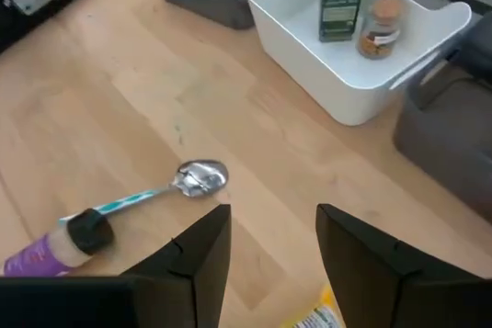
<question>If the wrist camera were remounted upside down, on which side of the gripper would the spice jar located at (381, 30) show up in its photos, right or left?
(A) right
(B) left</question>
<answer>B</answer>
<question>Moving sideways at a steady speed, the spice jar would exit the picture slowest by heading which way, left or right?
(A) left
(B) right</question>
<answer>A</answer>
